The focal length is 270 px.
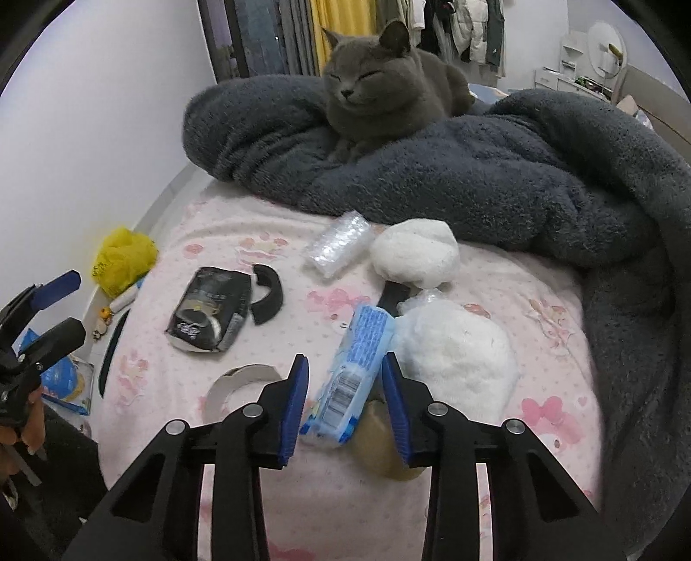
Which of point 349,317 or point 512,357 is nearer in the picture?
point 512,357

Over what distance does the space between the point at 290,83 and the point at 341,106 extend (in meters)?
0.083

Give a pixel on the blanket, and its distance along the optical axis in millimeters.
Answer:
(518,181), 186 millimeters

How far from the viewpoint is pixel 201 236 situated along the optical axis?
10.57 inches

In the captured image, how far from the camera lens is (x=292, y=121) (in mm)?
263

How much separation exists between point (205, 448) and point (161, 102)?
1877 mm

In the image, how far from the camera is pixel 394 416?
0.085 m

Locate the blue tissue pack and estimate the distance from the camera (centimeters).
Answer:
(354, 371), 11.2 centimeters

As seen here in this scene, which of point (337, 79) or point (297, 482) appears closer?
point (297, 482)

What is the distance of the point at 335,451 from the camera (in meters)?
0.135

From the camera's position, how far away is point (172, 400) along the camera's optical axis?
15.4 centimetres

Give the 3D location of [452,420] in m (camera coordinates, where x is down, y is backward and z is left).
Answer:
(0.040, -0.070, -0.033)

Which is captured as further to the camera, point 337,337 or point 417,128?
point 417,128

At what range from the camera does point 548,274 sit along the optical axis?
212 millimetres

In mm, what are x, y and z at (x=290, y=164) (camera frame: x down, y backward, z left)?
(-142, -269, 61)

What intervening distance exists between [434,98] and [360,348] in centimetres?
32.9

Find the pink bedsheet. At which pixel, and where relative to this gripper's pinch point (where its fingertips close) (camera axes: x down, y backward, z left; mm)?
(242, 242), offset (-87, -129, 107)

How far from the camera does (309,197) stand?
10.69 inches

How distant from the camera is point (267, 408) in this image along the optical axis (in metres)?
0.082
